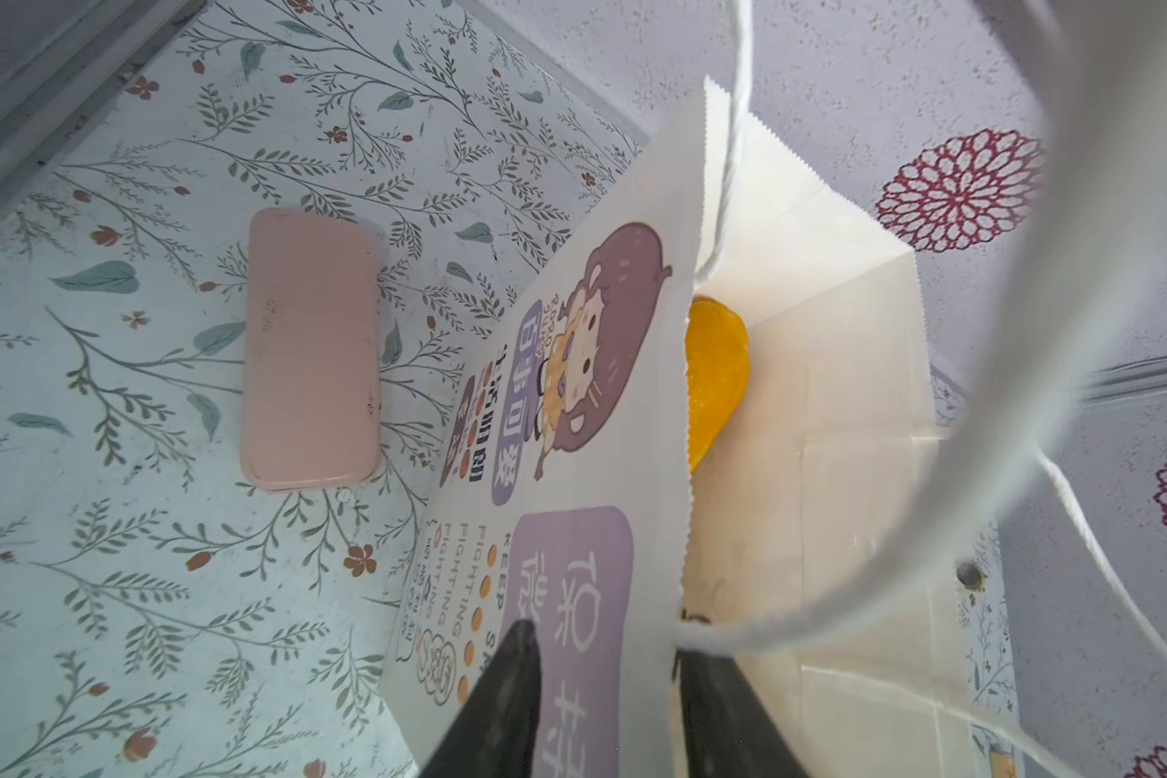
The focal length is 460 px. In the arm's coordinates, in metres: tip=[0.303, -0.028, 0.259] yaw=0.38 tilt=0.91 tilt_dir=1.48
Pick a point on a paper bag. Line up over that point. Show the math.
Paper bag: pixel (556, 530)
Going straight down, the gripper lands at: (611, 647)
Error right in the picture ≈ 0.007 m, after correcting for the viewing angle (in raw pixels, the point is left of the landing spot)
Error up in the picture ≈ 0.023 m
Picture right, in the arm's axes = (cos(yaw), sin(yaw)) = (cos(0.38), sin(0.38)) = (0.929, 0.371)
Picture up, in the arm's axes = (-sin(yaw), cos(yaw)) = (-0.371, 0.929)
Move = error right * picture right + error up * picture up = 0.007 * (0.929, 0.371) + 0.023 * (-0.371, 0.929) = (-0.002, 0.024) m
New position = tip + move = (0.303, -0.028) + (-0.002, 0.024) = (0.301, -0.004) m
Distance to move = sqrt((-0.002)^2 + 0.024^2) = 0.024 m
Already lined up (within 0.02 m)? 0.024 >= 0.02, so no
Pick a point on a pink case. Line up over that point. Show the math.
Pink case: pixel (311, 425)
Going straight down, the gripper lands at: (611, 647)
Error right in the picture ≈ -0.072 m
Error up in the picture ≈ 0.081 m
Picture right, in the arm's axes = (cos(yaw), sin(yaw)) = (cos(0.38), sin(0.38)) = (0.929, 0.371)
Picture up, in the arm's axes = (-sin(yaw), cos(yaw)) = (-0.371, 0.929)
Move = error right * picture right + error up * picture up = -0.072 * (0.929, 0.371) + 0.081 * (-0.371, 0.929) = (-0.097, 0.049) m
New position = tip + move = (0.303, -0.028) + (-0.097, 0.049) = (0.206, 0.021) m
Distance to move = sqrt((-0.097)^2 + 0.049^2) = 0.109 m
Already lined up (within 0.02 m)? 0.109 >= 0.02, so no
